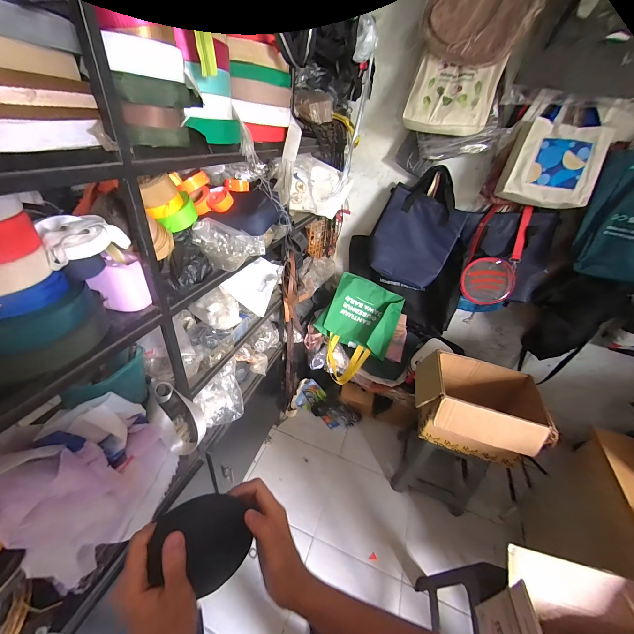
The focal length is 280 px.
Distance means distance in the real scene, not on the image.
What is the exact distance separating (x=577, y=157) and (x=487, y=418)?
89.9cm

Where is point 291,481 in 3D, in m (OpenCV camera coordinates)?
(-0.135, 0.866, 1.451)

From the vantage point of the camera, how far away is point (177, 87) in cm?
40.7

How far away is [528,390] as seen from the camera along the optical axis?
1.132 metres

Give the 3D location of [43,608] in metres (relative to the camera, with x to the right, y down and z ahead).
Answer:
(-0.511, 0.546, 0.516)

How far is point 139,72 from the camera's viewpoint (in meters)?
0.371

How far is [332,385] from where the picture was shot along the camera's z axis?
1728 millimetres

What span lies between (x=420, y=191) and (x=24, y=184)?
1.246 m

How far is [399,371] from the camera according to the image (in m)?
1.491

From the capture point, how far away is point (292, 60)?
612 mm

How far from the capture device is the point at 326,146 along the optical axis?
3.580 ft

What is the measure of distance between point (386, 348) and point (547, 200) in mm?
893

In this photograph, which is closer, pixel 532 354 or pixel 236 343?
pixel 236 343

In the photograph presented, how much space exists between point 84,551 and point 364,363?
3.952ft

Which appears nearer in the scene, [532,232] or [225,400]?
[225,400]

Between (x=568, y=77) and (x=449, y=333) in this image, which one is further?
(x=449, y=333)

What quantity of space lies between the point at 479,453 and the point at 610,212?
979 mm

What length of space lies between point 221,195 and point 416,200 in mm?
907

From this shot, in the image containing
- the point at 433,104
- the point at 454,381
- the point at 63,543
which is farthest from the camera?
the point at 454,381

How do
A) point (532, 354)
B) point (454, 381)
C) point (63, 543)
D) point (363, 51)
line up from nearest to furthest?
point (63, 543)
point (363, 51)
point (454, 381)
point (532, 354)

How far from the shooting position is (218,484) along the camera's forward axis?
1.055m

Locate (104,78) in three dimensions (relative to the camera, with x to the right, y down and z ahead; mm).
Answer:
(-267, -299, 346)

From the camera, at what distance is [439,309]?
1338 millimetres
